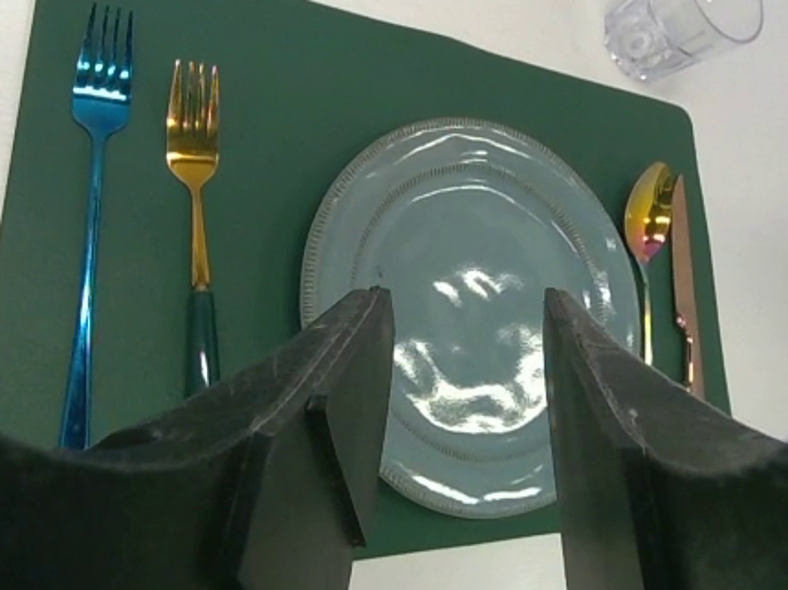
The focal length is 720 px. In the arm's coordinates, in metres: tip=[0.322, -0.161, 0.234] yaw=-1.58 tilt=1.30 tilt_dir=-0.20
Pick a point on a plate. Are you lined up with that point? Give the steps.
Plate: at (457, 213)
Spot straight below the gripper: (211, 392)
Gap right in the picture ≈ 0.121 m
Gap up in the picture ≈ 0.109 m
Picture right, in the arm's axes = (cos(yaw), sin(yaw)) = (cos(-1.58), sin(-1.58)) = (-0.009, -1.000)
Picture up, in the arm's axes = (-sin(yaw), cos(yaw)) = (1.000, -0.009)
Move = gap right · picture right + gap up · picture up = 0.121 · (-0.009, -1.000) + 0.109 · (1.000, -0.009) = (0.108, -0.122) m
Target = tip + move = (0.322, -0.161) + (0.108, -0.122) = (0.430, -0.283) m
Distance to move = √(0.108² + (-0.122)²) = 0.163 m
Lined up (within 0.02 m)? 0.163 ≥ 0.02, so no
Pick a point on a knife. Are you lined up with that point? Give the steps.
Knife: at (680, 235)
Spot straight below the gripper: (211, 392)
Gap right in the picture ≈ 0.314 m
Gap up in the picture ≈ 0.134 m
Picture right, in the arm's axes = (cos(yaw), sin(yaw)) = (cos(-1.58), sin(-1.58)) = (-0.009, -1.000)
Picture up, in the arm's axes = (-sin(yaw), cos(yaw)) = (1.000, -0.009)
Move = gap right · picture right + gap up · picture up = 0.314 · (-0.009, -1.000) + 0.134 · (1.000, -0.009) = (0.131, -0.315) m
Target = tip + move = (0.322, -0.161) + (0.131, -0.315) = (0.453, -0.476) m
Distance to move = √(0.131² + (-0.315)²) = 0.341 m
Lined up (within 0.02 m)? 0.341 ≥ 0.02, so no
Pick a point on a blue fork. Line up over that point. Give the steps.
Blue fork: at (103, 83)
Spot straight below the gripper: (211, 392)
Gap right in the picture ≈ -0.069 m
Gap up in the picture ≈ 0.134 m
Picture right, in the arm's axes = (cos(yaw), sin(yaw)) = (cos(-1.58), sin(-1.58)) = (-0.009, -1.000)
Picture up, in the arm's axes = (-sin(yaw), cos(yaw)) = (1.000, -0.009)
Move = gap right · picture right + gap up · picture up = -0.069 · (-0.009, -1.000) + 0.134 · (1.000, -0.009) = (0.135, 0.068) m
Target = tip + move = (0.322, -0.161) + (0.135, 0.068) = (0.457, -0.093) m
Distance to move = √(0.135² + 0.068²) = 0.151 m
Lined up to begin with (within 0.02 m)? 0.151 ≥ 0.02, so no
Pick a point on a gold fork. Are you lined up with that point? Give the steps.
Gold fork: at (193, 112)
Spot straight below the gripper: (211, 392)
Gap right in the picture ≈ -0.028 m
Gap up in the picture ≈ 0.132 m
Picture right, in the arm's axes = (cos(yaw), sin(yaw)) = (cos(-1.58), sin(-1.58)) = (-0.009, -1.000)
Picture up, in the arm's axes = (-sin(yaw), cos(yaw)) = (1.000, -0.009)
Move = gap right · picture right + gap up · picture up = -0.028 · (-0.009, -1.000) + 0.132 · (1.000, -0.009) = (0.132, 0.027) m
Target = tip + move = (0.322, -0.161) + (0.132, 0.027) = (0.454, -0.134) m
Distance to move = √(0.132² + 0.027²) = 0.135 m
Lined up (within 0.02 m)? 0.135 ≥ 0.02, so no
